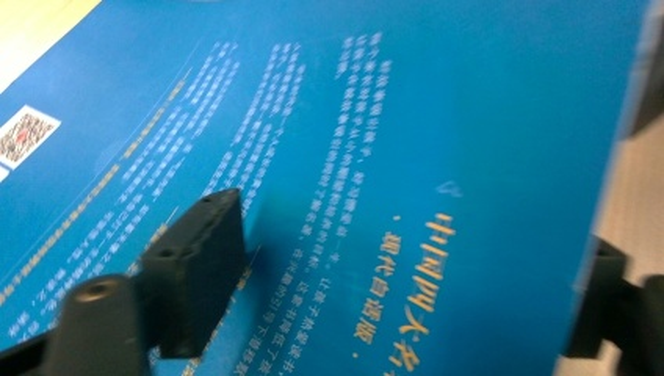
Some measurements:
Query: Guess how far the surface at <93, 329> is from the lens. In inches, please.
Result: 2.0 inches.
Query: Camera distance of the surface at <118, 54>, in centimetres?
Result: 20.5 centimetres.
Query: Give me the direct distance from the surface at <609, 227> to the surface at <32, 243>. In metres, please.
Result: 0.239 metres.
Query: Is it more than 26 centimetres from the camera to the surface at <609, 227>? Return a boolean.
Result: False
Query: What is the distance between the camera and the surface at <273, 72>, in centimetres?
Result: 15.0 centimetres.
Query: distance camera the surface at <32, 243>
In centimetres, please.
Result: 15.2 centimetres.
